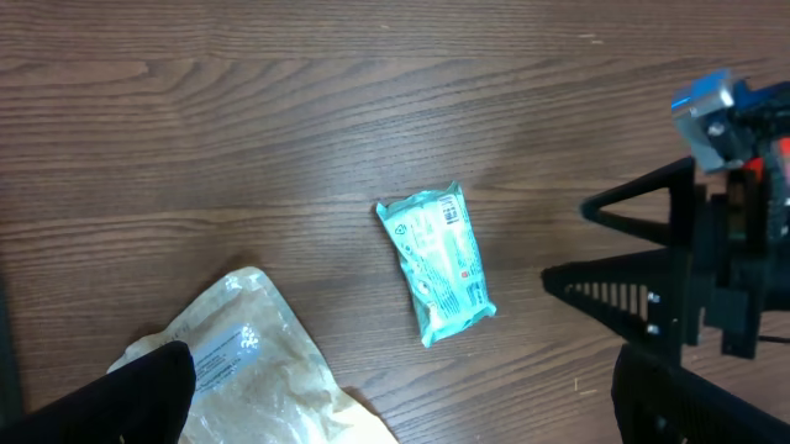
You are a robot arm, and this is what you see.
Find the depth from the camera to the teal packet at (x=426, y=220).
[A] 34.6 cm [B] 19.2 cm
A
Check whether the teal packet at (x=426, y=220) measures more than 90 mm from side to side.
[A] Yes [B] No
B
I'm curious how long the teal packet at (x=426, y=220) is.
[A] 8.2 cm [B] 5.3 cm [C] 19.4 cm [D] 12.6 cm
D
